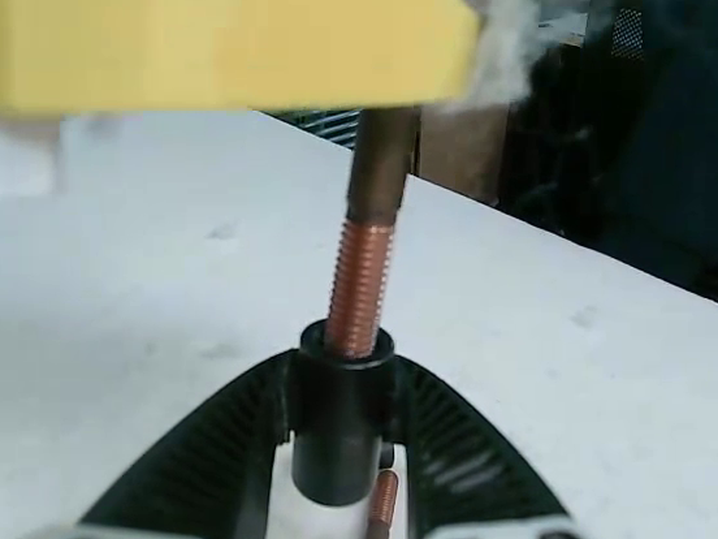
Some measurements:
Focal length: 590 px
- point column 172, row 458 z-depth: 3.8 inches
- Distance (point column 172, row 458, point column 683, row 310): 14.3 inches
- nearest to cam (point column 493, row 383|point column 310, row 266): point column 493, row 383
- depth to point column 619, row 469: 10.6 inches
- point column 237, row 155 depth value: 19.7 inches
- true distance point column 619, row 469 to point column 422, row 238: 7.8 inches
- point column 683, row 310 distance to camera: 14.8 inches
